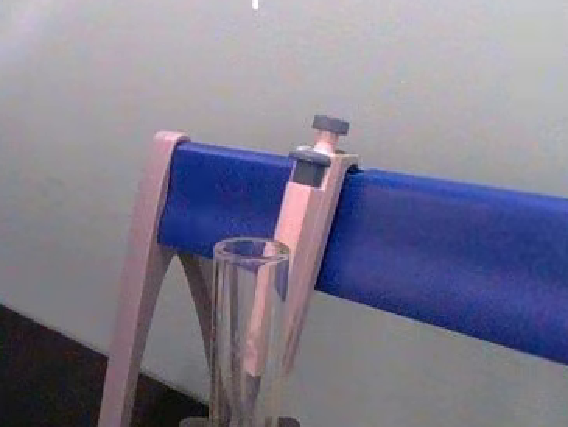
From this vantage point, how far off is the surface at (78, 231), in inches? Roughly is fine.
26 in
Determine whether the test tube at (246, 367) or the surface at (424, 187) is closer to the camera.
the test tube at (246, 367)
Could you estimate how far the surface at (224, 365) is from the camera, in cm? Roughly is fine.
13 cm
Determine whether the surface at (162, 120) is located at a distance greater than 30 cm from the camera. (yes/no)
yes
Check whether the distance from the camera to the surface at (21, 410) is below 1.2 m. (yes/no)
yes
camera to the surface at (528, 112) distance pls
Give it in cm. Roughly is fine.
38 cm
